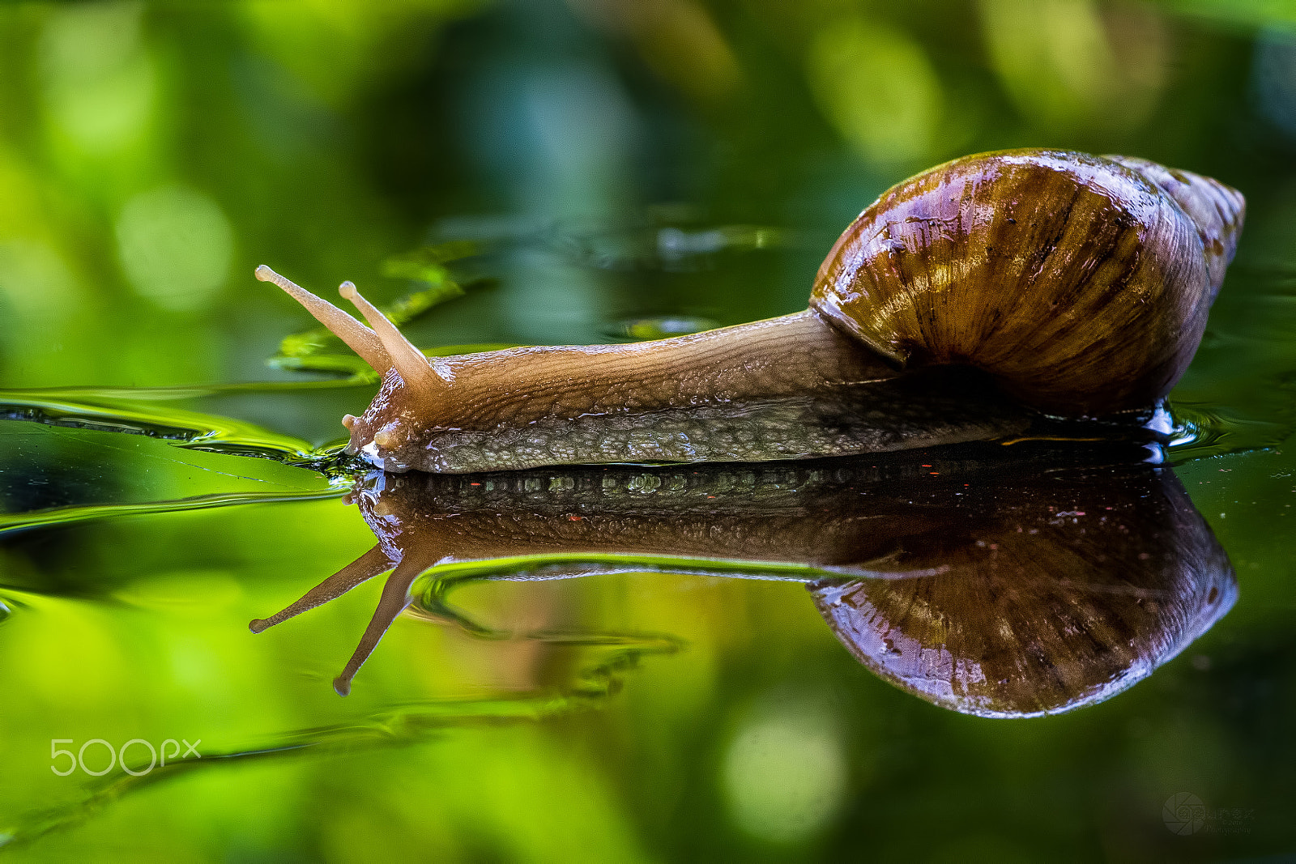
Judging by the image, how wide do you think the brown striped shell at pixel (1040, 274) is in cm?
=> ~3.0 centimetres
What's the camera depth reading for the brown striped shell at pixel (1040, 274) in cm?
=> ~19.4 centimetres
